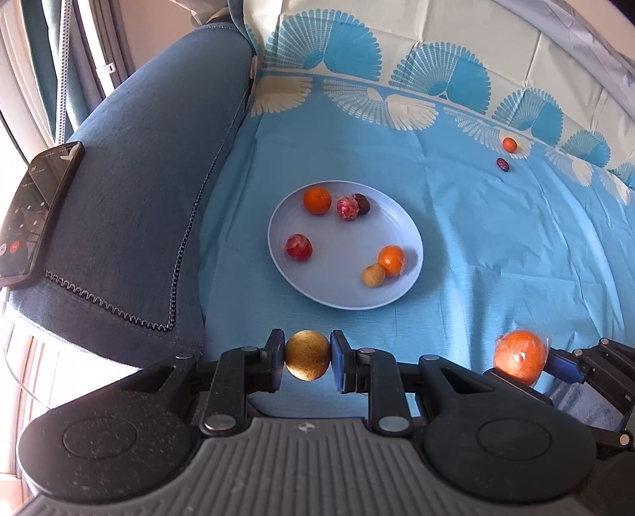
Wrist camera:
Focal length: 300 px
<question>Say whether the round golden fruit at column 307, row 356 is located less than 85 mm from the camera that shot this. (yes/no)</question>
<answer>no</answer>
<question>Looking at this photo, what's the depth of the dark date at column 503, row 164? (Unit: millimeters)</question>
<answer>503</answer>
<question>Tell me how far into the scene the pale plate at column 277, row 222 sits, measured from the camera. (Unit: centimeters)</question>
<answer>37.2</answer>
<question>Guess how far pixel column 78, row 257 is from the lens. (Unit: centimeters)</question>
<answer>18.4</answer>
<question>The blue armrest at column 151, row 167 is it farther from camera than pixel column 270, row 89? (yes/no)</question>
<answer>no</answer>
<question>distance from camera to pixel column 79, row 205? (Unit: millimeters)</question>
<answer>199</answer>
